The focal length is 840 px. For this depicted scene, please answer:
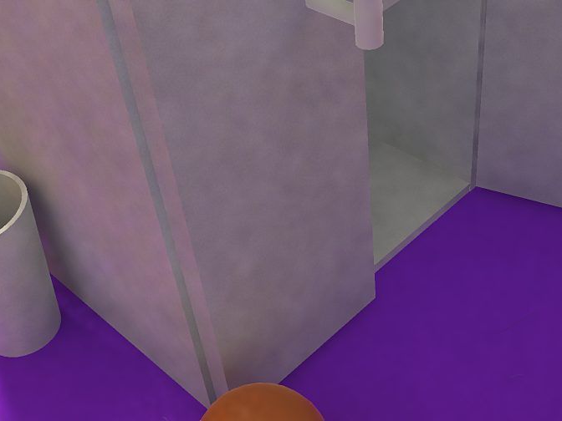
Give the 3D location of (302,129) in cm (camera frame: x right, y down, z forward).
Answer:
(0.9, -3.6, 37.6)

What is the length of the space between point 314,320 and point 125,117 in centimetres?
18.3

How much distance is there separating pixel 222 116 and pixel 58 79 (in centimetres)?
7.4

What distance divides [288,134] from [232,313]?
0.091 metres

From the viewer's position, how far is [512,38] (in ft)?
1.557

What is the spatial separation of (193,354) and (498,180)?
0.787 feet

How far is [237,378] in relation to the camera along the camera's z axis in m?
0.426

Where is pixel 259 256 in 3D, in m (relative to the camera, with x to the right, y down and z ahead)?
(-0.010, 0.022, 0.394)

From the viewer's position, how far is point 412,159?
578mm

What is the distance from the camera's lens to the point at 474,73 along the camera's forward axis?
1.634 feet

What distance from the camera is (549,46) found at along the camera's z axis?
18.37 inches

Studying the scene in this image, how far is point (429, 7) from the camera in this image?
0.495m

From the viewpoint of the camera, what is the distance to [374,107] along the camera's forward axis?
0.583 meters

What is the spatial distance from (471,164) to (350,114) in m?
0.172

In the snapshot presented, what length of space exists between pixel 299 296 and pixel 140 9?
0.648 ft

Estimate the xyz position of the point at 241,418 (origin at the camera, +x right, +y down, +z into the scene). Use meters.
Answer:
(-0.017, 0.091, 0.370)

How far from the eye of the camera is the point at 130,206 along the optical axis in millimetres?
370

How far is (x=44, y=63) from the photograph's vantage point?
1.153ft
